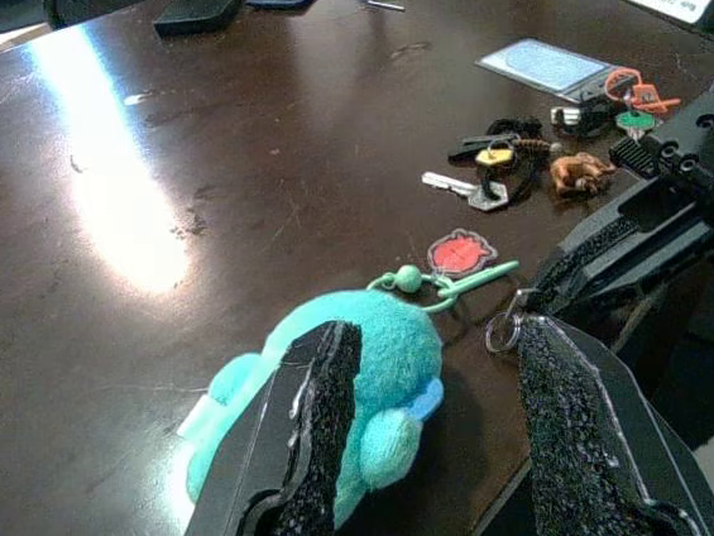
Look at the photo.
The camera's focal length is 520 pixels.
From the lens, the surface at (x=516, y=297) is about 229 mm away.
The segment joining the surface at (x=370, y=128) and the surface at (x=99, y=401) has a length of 241 mm.
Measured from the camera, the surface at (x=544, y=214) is 271 mm away.
